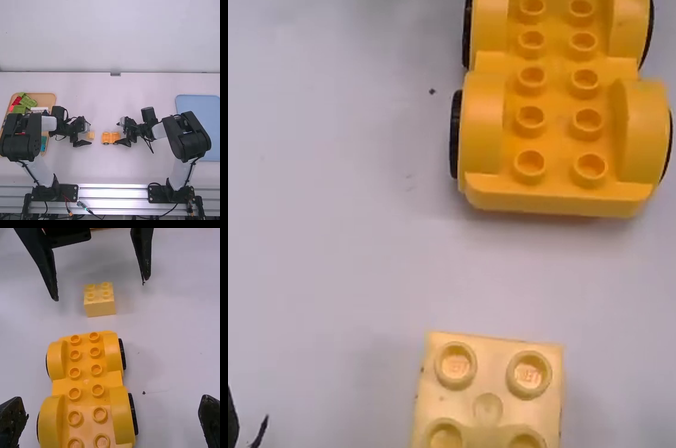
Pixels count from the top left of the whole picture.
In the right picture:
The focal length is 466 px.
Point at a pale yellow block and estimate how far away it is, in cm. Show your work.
Pixel: (483, 428)
Endpoints: (413, 426), (560, 429)
Size in the image = √((560 − 413)² + (429 − 426)²) = 147 px
Real size ≈ 3.1 cm
Distance = focal length × real size / size in the image = 466 × 3.1 / 147 = 9.8 cm
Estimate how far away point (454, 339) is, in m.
0.108
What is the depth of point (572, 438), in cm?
11.6
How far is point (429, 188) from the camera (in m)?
0.151
